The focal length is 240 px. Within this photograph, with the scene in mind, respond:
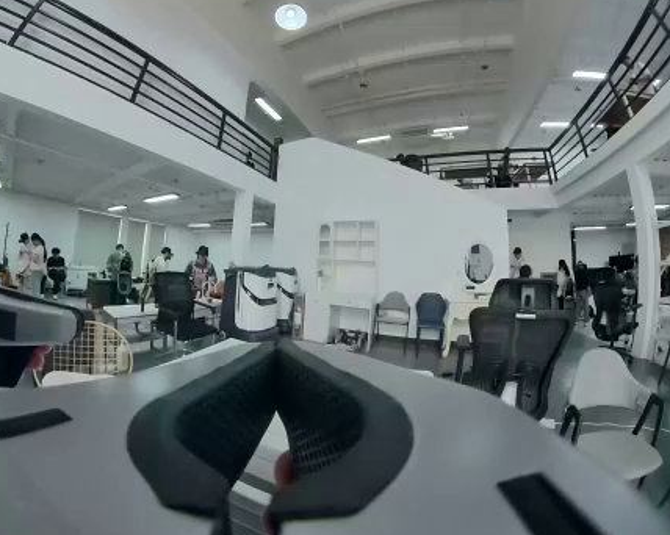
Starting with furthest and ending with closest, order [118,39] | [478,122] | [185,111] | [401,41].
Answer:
[478,122], [401,41], [185,111], [118,39]

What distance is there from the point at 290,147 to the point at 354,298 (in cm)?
295.3

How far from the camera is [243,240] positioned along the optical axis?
134.88 inches

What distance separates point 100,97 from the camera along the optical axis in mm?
1205

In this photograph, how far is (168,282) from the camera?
2.078 m

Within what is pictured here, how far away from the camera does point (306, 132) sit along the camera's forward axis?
18.070 feet

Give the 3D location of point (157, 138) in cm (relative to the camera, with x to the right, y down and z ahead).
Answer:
(-199.0, -144.2, 192.3)

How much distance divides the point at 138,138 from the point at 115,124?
0.308 meters

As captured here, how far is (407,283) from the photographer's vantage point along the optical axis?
350.4cm

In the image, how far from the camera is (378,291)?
140.95 inches

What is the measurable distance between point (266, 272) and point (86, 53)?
359.3 cm

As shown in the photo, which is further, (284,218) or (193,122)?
(284,218)

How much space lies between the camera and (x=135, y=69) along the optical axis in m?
1.611

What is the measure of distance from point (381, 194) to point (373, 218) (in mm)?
398

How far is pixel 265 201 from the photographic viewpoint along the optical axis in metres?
3.922

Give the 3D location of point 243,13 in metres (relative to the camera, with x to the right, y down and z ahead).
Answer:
(-1.406, -4.580, 2.539)

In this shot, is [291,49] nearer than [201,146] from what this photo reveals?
No

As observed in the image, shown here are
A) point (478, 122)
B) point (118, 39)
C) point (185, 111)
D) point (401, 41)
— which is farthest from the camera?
point (478, 122)

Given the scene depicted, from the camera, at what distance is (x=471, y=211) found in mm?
3348

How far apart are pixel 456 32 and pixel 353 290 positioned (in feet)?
17.001

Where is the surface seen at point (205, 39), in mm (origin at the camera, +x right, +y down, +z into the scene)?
(-1916, -3660, 2321)

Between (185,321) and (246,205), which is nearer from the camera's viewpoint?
(185,321)

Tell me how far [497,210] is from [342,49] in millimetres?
4259
